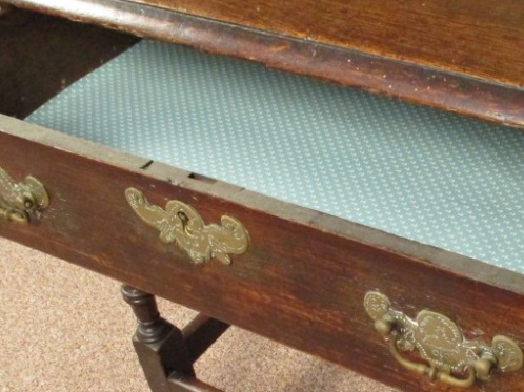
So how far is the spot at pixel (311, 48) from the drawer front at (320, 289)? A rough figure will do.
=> 19 centimetres
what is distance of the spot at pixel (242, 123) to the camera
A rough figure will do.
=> 122 centimetres
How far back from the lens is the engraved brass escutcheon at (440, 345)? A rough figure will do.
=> 100 centimetres
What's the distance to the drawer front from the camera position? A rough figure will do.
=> 103 centimetres
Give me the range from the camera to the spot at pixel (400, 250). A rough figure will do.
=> 96 centimetres
